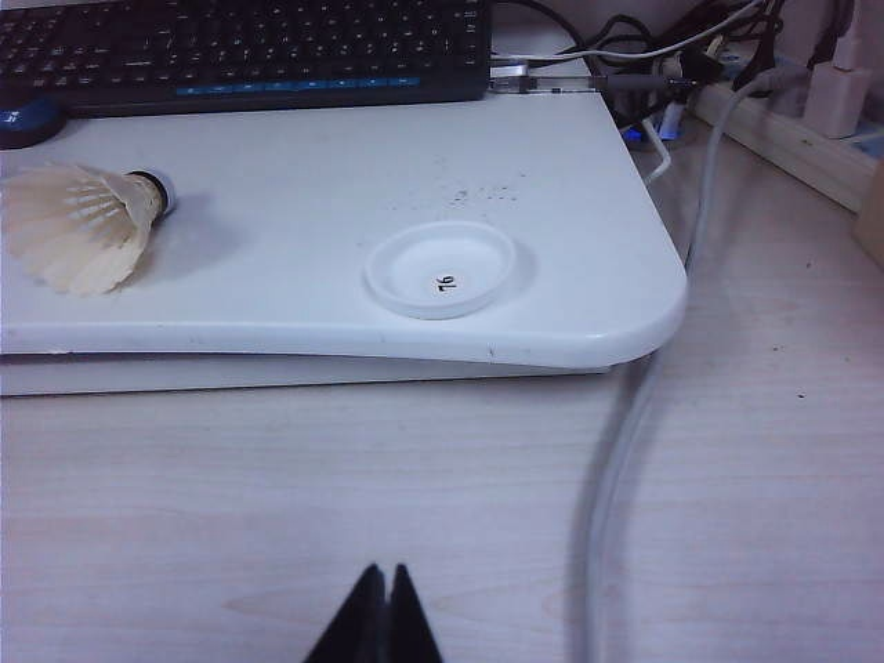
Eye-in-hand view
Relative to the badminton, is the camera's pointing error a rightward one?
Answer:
yes
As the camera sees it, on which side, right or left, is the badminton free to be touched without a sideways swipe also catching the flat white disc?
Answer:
left
